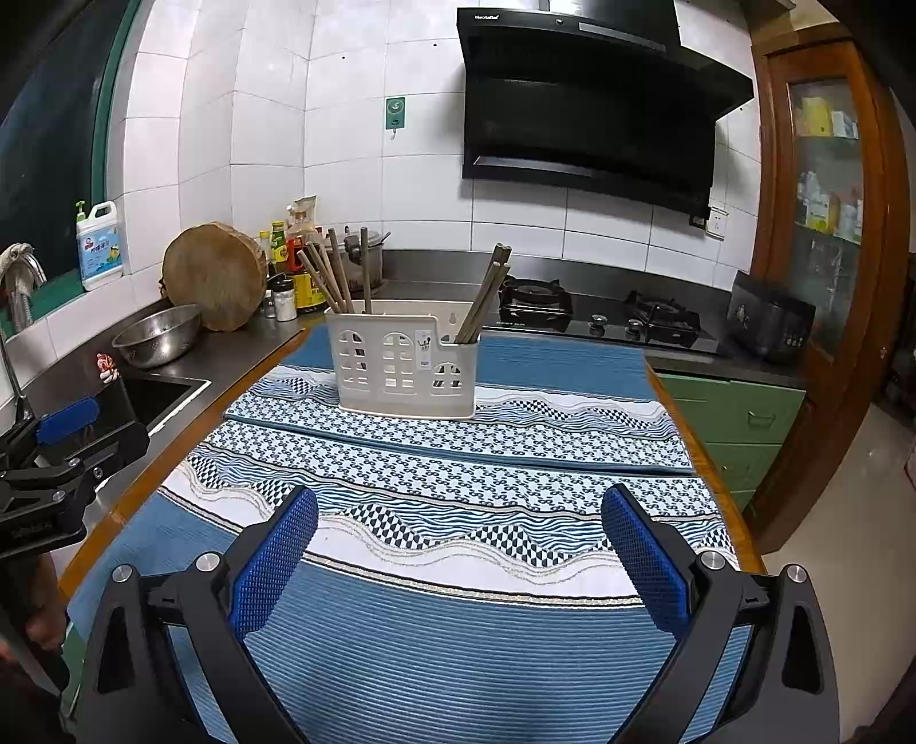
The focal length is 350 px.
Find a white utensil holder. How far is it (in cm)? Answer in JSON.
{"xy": [399, 363], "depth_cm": 43.0}
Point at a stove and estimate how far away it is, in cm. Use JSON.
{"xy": [532, 305], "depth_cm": 95.7}
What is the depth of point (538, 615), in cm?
23.8
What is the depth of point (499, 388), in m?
0.541
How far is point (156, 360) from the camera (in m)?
0.615
